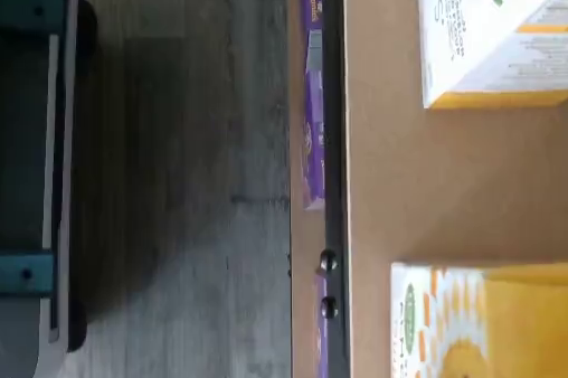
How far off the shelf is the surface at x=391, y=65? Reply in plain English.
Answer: It's 0.0 inches up.
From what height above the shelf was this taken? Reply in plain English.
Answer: It's 9.9 inches up.
